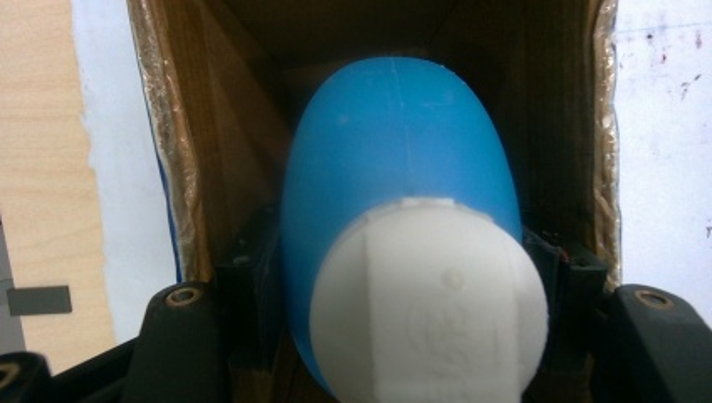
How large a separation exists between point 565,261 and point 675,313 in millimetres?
18

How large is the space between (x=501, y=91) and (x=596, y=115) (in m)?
0.043

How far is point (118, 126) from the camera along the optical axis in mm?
243

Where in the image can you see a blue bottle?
[395, 158]

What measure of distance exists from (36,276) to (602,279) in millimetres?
348

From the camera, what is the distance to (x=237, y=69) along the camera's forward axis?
12.8cm

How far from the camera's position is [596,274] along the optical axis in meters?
0.067

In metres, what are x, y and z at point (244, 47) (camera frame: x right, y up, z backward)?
(-0.043, 0.059, -0.139)

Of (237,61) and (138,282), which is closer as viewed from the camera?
(237,61)

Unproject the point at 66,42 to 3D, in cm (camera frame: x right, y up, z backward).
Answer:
(-19.7, 10.8, -24.5)

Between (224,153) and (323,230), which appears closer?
(323,230)

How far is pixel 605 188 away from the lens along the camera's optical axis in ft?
0.264

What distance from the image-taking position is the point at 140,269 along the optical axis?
0.256 meters

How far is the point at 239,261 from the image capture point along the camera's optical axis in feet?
0.230

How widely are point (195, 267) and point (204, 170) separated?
0.028m

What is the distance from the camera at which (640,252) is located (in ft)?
0.819

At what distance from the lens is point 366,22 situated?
0.165m

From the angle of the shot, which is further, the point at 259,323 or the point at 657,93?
the point at 657,93

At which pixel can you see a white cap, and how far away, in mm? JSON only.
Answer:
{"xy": [429, 303], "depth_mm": 54}
